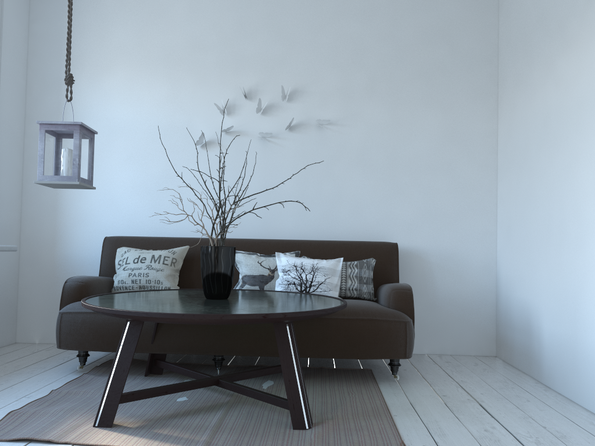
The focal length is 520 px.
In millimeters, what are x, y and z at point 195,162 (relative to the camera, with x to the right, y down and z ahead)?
(-786, -537, 3973)

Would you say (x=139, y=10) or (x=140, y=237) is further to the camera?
(x=139, y=10)

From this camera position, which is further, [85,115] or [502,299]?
[85,115]

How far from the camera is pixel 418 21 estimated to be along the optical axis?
156 inches

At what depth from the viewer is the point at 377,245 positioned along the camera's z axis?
3.68m

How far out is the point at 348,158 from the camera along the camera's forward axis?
393 cm

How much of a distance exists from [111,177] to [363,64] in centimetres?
214

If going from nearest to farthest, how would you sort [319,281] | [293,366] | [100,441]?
[100,441]
[293,366]
[319,281]

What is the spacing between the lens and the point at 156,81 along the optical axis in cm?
401

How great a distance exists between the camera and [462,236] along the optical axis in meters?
3.88

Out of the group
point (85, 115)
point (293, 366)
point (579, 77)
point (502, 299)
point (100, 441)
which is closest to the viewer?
point (100, 441)

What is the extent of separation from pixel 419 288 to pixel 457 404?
1.37 metres

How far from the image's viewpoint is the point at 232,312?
210cm

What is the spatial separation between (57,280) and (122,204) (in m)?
0.77

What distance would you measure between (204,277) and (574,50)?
2296mm

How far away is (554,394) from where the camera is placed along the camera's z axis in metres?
2.81

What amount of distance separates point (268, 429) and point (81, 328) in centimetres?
141

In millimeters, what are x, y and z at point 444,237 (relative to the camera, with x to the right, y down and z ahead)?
(1111, 36, 3887)

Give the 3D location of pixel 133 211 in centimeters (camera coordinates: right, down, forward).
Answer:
(-126, -16, 398)

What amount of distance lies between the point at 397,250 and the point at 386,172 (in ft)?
2.07

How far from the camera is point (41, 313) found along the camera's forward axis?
3.97 meters

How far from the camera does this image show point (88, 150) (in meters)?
2.76

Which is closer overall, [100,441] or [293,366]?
[100,441]
